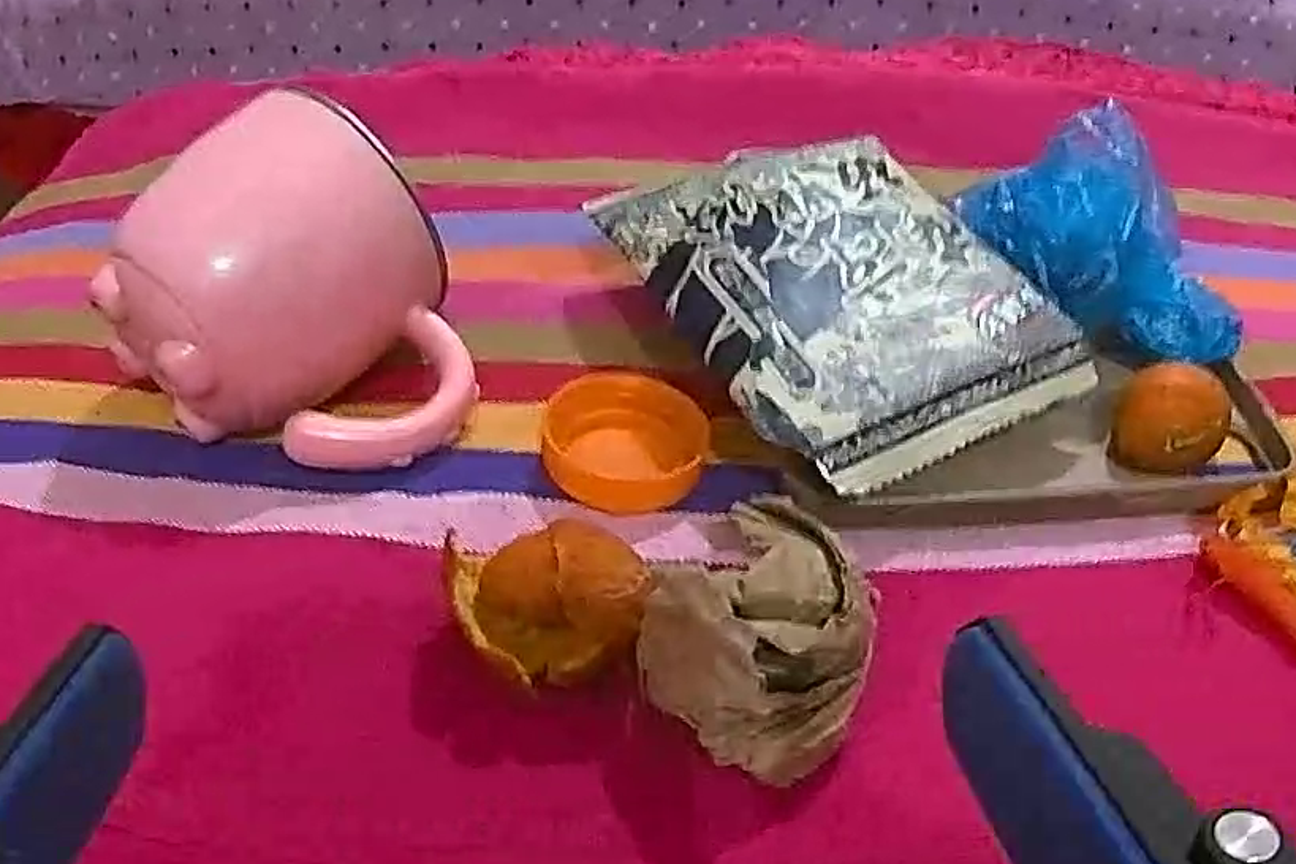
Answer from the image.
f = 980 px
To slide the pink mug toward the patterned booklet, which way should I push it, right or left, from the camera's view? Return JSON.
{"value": "right"}
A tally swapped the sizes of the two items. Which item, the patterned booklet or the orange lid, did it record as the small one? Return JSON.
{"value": "the patterned booklet"}
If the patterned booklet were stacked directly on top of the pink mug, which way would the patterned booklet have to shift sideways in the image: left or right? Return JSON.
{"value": "left"}
